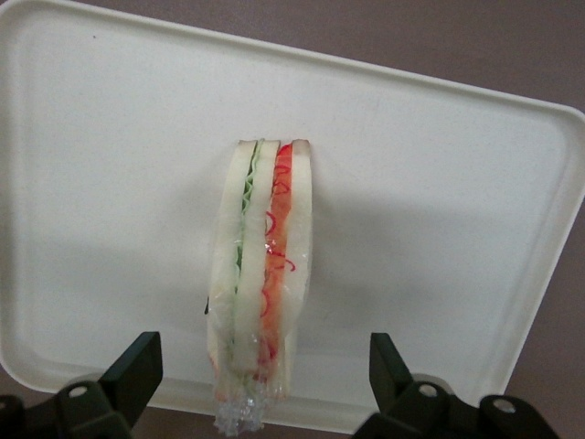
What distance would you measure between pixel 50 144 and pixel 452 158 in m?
0.262

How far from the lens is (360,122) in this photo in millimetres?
227

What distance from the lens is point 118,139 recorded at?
228 mm

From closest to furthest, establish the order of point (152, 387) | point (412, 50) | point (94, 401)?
point (94, 401) < point (152, 387) < point (412, 50)

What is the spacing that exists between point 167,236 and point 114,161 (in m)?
0.060

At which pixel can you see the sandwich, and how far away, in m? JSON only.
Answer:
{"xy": [263, 274], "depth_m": 0.177}

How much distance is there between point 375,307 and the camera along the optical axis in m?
0.260

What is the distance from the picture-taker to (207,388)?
10.93 inches

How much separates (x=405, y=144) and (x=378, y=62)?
5.3cm

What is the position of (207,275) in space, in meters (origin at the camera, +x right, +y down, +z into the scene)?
(-0.062, 0.037, 0.253)

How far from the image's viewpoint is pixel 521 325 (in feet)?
0.863

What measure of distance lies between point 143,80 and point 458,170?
210 mm

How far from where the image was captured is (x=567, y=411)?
0.287m

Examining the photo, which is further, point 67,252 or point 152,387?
point 67,252

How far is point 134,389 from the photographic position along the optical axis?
0.407ft

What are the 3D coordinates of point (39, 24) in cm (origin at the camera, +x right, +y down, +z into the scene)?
(-15.1, -11.9, 21.0)

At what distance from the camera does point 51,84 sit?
0.219m

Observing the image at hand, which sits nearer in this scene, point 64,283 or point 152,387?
point 152,387
